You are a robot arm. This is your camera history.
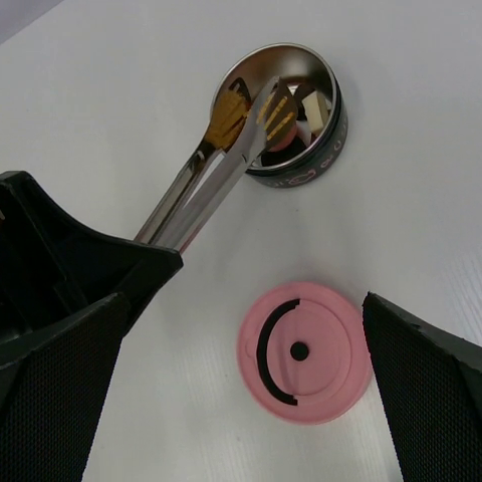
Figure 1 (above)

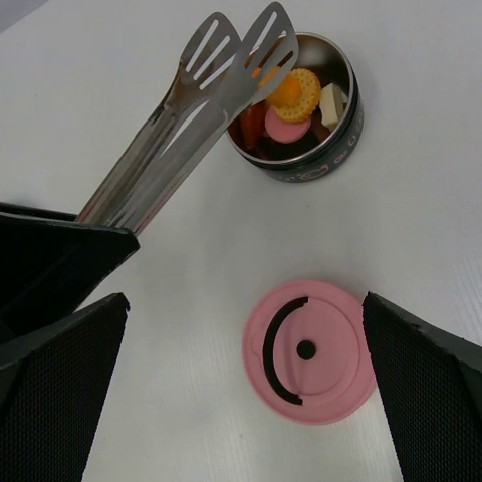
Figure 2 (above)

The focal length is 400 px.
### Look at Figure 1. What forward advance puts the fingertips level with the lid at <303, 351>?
6.8 cm

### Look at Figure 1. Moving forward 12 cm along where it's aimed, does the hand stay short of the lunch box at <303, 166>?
yes

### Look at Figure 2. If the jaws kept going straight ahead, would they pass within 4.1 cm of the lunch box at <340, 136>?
no

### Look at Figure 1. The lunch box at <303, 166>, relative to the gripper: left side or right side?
right

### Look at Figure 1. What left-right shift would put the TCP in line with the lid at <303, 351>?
right 5.0 cm

